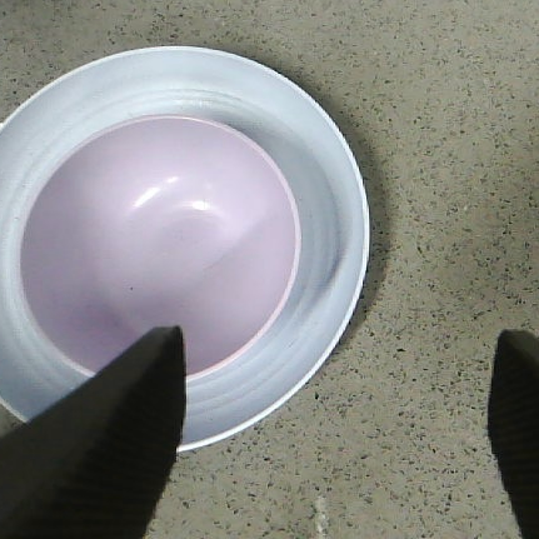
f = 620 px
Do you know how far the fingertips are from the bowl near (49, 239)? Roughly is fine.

243 mm

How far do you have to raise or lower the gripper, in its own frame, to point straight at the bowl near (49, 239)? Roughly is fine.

down: 52 mm

